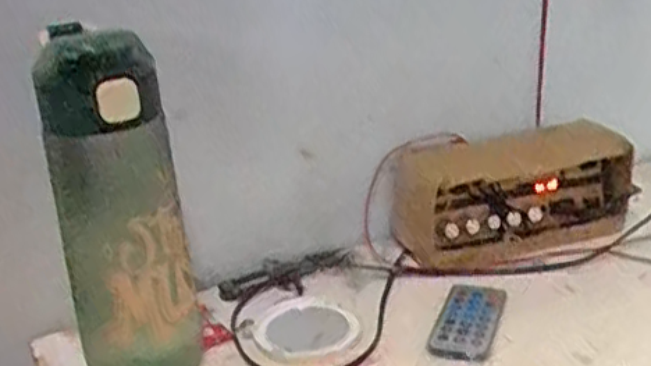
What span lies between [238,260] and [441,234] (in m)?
0.156

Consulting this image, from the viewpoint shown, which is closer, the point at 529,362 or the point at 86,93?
the point at 86,93

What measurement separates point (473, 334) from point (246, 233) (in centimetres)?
19.0

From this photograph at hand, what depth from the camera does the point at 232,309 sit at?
0.598 metres

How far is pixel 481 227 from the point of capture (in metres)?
0.646

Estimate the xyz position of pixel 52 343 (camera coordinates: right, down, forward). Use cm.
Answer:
(-18.6, 10.9, 56.3)

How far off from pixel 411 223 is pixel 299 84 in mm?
139

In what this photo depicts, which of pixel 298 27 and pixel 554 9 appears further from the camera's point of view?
pixel 554 9

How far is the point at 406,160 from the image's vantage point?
674mm

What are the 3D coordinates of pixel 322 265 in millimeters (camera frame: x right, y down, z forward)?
(-3, 65, 654)

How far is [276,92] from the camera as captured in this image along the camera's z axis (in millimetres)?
634

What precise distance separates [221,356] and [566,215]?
0.300 m

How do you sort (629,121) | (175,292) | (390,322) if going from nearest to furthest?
1. (175,292)
2. (390,322)
3. (629,121)

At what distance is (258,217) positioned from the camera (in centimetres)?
63.7

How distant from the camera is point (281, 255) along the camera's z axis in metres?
0.648

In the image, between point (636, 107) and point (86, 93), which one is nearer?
point (86, 93)

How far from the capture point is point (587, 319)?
56.6 cm

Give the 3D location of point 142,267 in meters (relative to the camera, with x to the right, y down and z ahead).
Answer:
(-0.103, 0.048, 0.469)

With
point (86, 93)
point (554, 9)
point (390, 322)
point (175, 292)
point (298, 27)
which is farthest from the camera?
point (554, 9)

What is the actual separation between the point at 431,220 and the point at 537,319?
117 mm

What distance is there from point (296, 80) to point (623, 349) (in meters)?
0.303

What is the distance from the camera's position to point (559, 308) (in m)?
0.577

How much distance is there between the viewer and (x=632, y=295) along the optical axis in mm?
593
